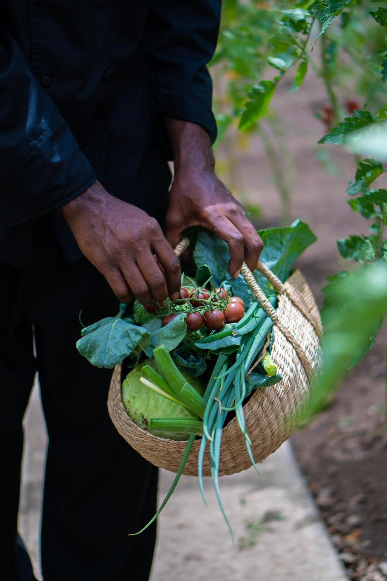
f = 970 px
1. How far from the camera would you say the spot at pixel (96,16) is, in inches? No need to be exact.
approx. 53 in
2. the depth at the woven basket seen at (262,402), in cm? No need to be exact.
approx. 125 cm
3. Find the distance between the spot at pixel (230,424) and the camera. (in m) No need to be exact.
approx. 1.23 m
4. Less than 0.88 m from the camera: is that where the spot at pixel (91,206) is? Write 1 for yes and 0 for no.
0
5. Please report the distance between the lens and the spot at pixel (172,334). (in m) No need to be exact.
approx. 1.25 m
